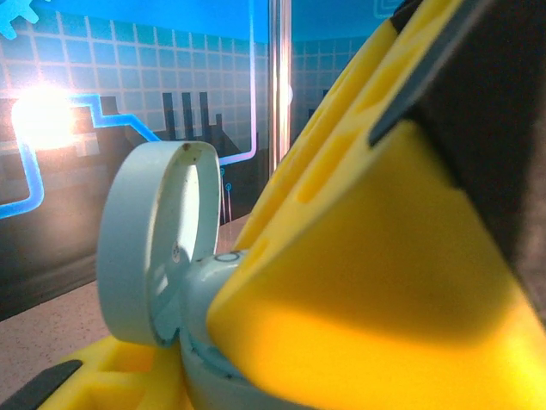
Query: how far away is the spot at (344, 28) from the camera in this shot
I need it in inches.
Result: It's 27.8 inches away.
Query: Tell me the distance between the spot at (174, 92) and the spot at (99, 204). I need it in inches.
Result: Looks like 9.5 inches.
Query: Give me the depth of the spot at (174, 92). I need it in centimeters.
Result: Depth: 61.4 centimeters.
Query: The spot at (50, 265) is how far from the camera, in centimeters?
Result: 49.6 centimeters from the camera.
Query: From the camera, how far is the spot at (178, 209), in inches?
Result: It's about 3.4 inches away.
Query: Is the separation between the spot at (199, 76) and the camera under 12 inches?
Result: No.
